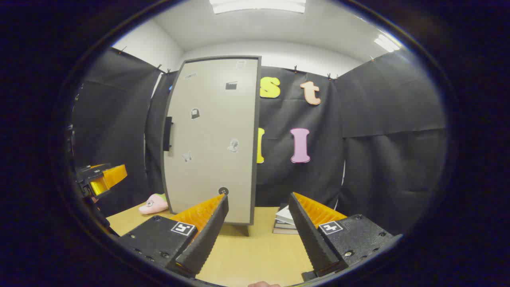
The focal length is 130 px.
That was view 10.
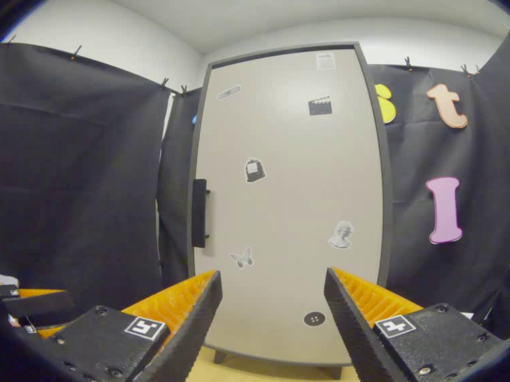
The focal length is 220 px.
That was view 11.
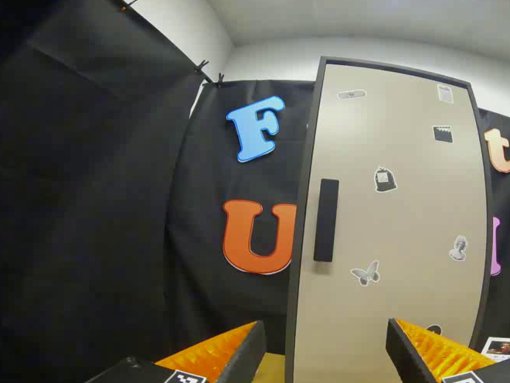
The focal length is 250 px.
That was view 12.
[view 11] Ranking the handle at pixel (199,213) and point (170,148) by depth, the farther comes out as point (170,148).
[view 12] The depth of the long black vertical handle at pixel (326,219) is 384 mm.
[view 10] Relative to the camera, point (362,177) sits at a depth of 646 mm.
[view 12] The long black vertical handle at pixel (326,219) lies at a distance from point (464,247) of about 262 mm.
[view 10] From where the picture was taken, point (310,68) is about 1185 mm away.
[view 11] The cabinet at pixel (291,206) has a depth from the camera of 363 mm.
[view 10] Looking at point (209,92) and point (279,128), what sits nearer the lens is point (209,92).
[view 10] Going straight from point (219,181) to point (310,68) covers 1644 mm.
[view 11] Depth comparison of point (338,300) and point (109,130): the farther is point (109,130).
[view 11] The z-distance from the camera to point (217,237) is 416 mm.
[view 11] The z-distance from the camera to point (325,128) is 351 mm.
